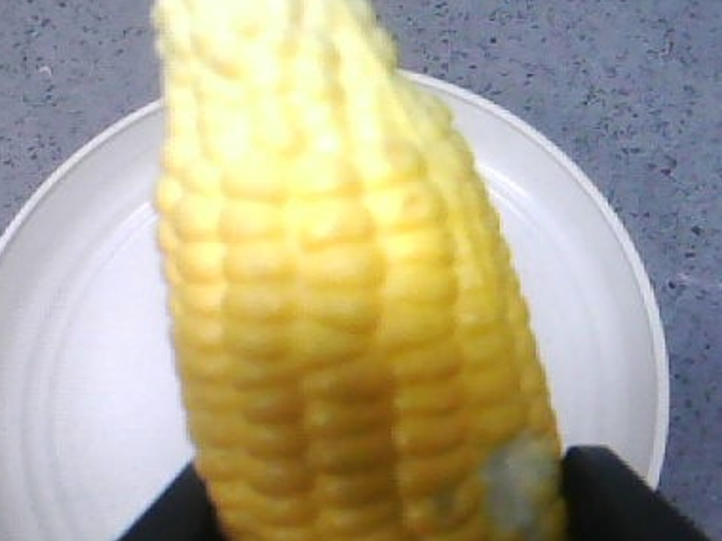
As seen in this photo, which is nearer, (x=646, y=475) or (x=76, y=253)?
(x=646, y=475)

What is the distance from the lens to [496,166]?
0.925ft

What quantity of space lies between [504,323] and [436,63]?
0.23 meters

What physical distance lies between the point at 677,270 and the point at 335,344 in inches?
8.36

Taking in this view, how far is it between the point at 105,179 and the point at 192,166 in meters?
0.20

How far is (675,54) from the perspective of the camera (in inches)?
12.27

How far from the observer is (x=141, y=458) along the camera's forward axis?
26.0 centimetres

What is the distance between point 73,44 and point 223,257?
265mm

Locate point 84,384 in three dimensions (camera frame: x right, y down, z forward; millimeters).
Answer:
(-78, 33, 270)

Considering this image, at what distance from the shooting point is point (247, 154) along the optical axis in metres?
0.09

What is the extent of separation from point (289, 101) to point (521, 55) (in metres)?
0.24

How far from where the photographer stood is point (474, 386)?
9.5 centimetres

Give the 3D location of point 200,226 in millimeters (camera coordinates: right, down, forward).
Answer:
(-16, -4, 96)

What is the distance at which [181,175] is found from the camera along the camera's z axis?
9.7 centimetres

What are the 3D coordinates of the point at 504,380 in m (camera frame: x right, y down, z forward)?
(0.015, 0.012, 0.097)

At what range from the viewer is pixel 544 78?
0.31 meters

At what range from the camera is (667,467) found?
10.14 inches

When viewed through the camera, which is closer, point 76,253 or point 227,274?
point 227,274

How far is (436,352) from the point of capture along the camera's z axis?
0.09 metres

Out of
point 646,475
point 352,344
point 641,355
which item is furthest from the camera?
point 641,355

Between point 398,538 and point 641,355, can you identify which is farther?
point 641,355

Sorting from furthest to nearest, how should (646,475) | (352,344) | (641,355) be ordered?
(641,355), (646,475), (352,344)
